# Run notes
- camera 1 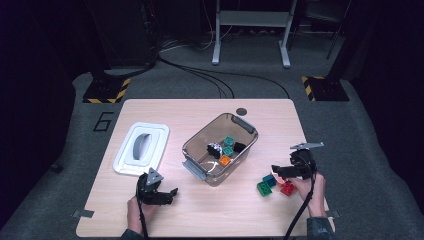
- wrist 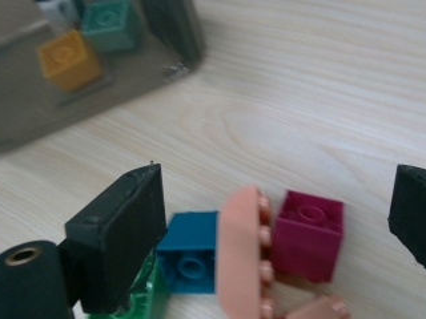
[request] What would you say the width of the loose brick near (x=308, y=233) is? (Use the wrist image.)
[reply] 3.1 cm
